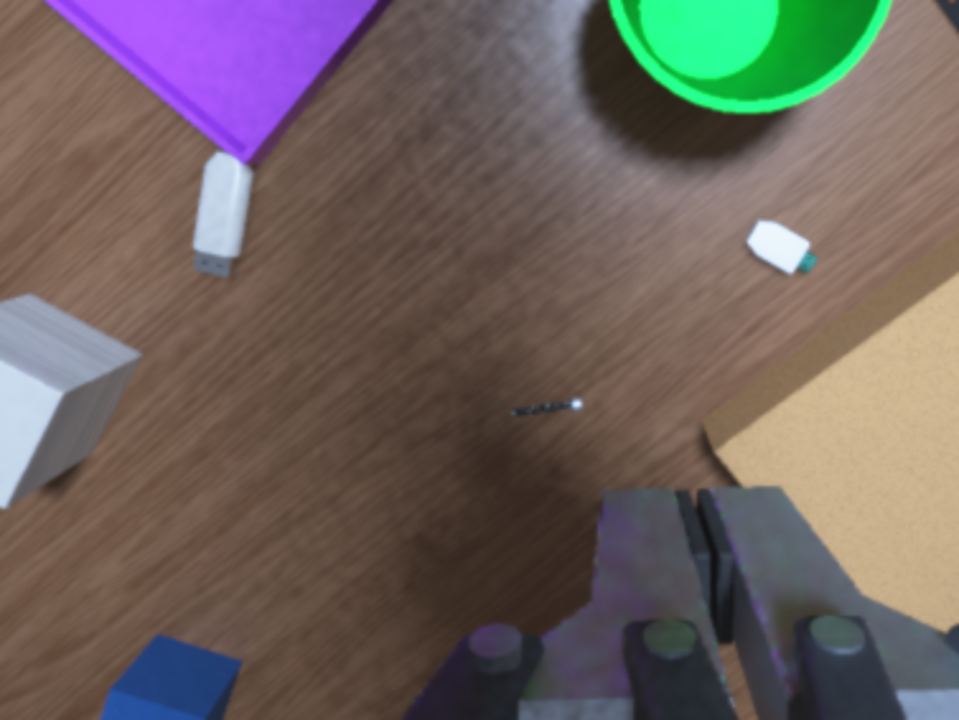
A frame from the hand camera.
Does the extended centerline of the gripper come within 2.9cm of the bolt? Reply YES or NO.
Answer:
NO.
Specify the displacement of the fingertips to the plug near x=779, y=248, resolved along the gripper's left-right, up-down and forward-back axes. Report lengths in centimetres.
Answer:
6.6cm to the right, 0.9cm up and 20.9cm forward in the gripper frame.
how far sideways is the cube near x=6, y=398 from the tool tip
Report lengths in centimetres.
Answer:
That's 21.8cm to the left.
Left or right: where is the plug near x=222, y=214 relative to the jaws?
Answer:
Left, no doubt.
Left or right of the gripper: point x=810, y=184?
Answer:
Hmm, right.
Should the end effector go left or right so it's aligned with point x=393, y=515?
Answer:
That's left.
